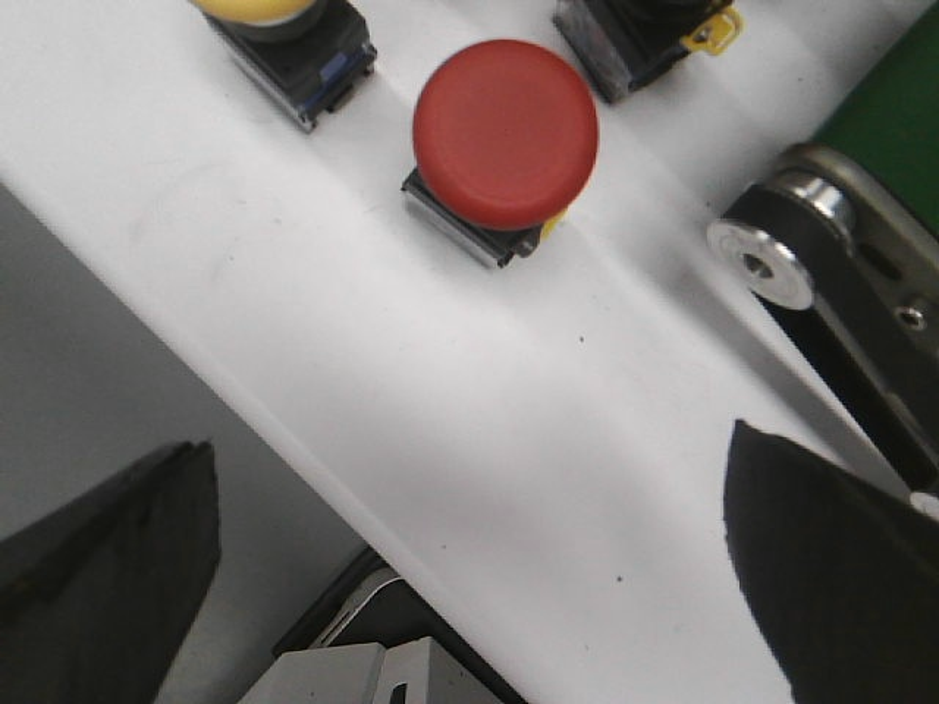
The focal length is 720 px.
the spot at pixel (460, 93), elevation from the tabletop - 7cm
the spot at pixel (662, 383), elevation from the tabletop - 0cm
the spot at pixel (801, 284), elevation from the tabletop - 7cm
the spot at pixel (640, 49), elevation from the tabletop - 3cm
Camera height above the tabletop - 22cm
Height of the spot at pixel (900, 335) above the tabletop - 6cm
